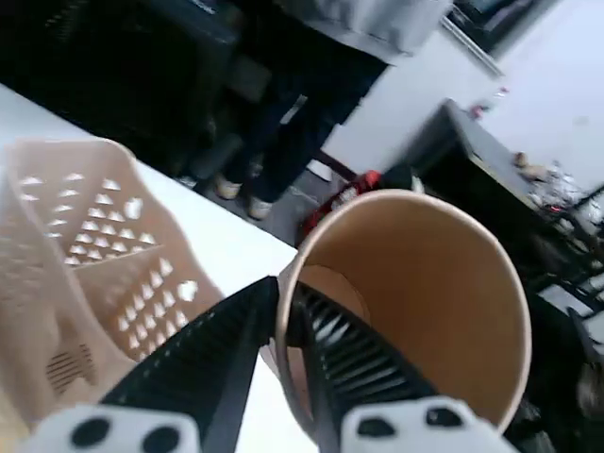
Prompt: What is the distance between the camera and the basket at column 84, row 246?
Response: Estimated at 0.33 m.

Prompt: What distance is the spot at column 278, row 430 from the camera at?
Response: Close to 0.39 m.

Prompt: Which one's nearer, the spot at column 463, row 85 or the spot at column 178, row 406?
Response: The closer one is the spot at column 178, row 406.

Prompt: What is the depth value of the spot at column 551, row 153?
Response: It's roughly 2.28 m from the lens.

Prompt: Tell me the distance from the camera to the spot at column 581, row 106.
Response: 2.12 m.

Prompt: Give me the range from the camera to the spot at column 577, row 168.
Response: Close to 2.32 m.

